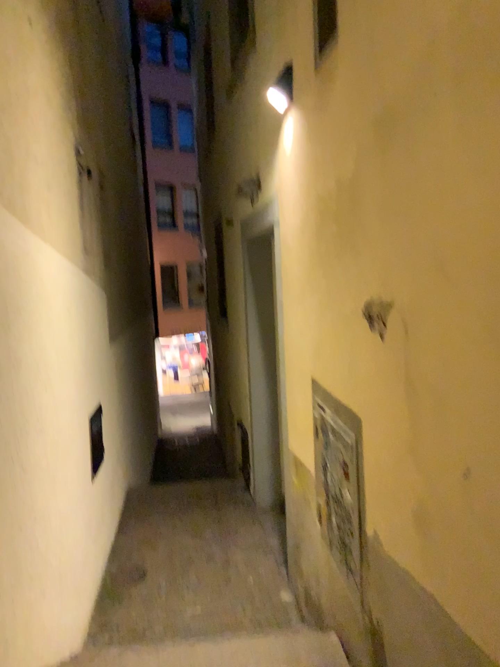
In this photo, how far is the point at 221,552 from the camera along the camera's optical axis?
14.0 ft

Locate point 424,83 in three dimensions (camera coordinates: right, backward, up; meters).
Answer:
(0.44, -1.38, 0.61)

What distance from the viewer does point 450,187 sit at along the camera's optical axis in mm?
1288

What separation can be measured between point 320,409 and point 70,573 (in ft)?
6.11

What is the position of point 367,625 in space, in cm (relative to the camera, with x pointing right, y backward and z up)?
(45, -212, -115)

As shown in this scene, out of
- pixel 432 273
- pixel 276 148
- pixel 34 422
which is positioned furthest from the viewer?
pixel 276 148

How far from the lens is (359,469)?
6.95ft

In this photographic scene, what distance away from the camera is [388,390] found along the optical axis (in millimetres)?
1771

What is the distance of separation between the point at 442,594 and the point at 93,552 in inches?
127

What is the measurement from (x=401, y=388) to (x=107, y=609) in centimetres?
342

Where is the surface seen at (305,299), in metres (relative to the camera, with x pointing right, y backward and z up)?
(0.30, -3.02, 0.14)

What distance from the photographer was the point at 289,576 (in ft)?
12.2

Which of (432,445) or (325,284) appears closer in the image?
(432,445)

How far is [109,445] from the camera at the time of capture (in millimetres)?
4840

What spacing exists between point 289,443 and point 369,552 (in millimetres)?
1604

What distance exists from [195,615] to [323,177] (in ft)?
10.4

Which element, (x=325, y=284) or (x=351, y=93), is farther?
(x=325, y=284)

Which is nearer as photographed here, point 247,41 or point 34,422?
point 34,422

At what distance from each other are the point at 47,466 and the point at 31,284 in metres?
0.95

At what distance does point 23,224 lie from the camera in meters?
2.57

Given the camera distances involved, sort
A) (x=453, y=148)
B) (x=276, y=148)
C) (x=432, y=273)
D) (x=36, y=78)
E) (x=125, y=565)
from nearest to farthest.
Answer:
(x=453, y=148)
(x=432, y=273)
(x=36, y=78)
(x=276, y=148)
(x=125, y=565)

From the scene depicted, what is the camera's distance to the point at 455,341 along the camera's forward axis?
1304mm

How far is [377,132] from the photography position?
175cm
